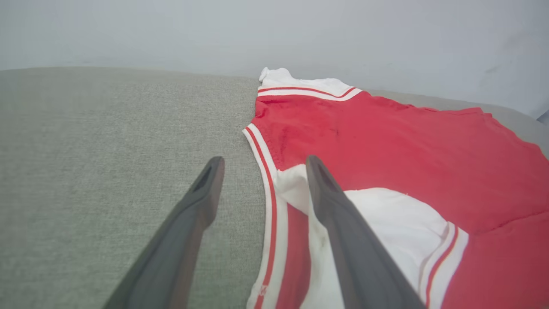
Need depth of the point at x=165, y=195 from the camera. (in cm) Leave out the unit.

15.5

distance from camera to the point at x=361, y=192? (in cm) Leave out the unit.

17.8

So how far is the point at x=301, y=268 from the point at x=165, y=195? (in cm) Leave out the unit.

10.9

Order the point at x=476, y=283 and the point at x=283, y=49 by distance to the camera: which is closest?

point at x=476, y=283

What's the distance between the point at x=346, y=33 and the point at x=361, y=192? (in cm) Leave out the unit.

42.6

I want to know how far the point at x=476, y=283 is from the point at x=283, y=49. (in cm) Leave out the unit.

48.2

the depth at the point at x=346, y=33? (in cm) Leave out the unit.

47.1

